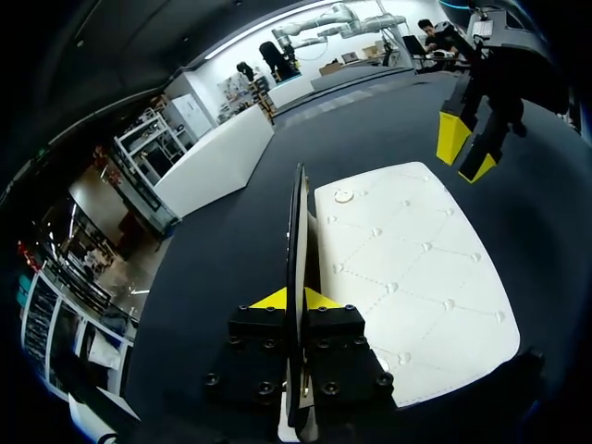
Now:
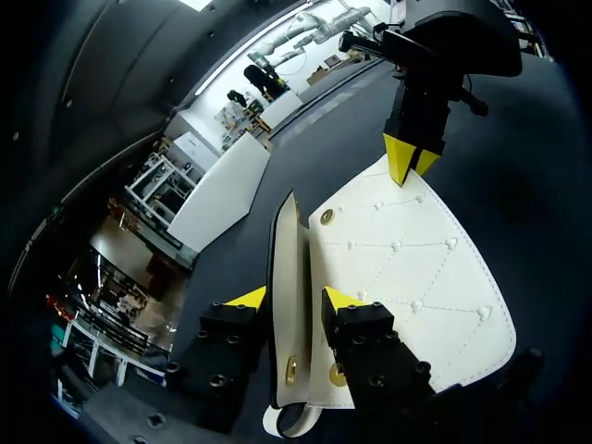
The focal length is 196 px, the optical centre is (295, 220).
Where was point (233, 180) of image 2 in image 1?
[235, 150]
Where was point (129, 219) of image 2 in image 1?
[112, 172]
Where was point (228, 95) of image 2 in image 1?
[238, 66]
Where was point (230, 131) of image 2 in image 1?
[230, 102]
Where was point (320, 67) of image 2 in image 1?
[335, 61]
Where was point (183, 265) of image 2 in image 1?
[155, 228]
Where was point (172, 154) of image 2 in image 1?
[167, 113]
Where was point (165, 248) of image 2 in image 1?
[141, 207]
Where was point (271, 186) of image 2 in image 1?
[272, 164]
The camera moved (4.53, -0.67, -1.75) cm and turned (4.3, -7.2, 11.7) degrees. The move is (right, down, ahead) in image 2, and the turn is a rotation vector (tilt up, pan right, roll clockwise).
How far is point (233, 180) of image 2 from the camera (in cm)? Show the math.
Match in image 1: (235, 150)
Lens distortion: too large to triangulate
Estimated depth ≈ 52.3 cm
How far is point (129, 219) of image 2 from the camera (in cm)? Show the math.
Match in image 1: (112, 172)
Lens distortion: too large to triangulate
Estimated depth ≈ 223.0 cm
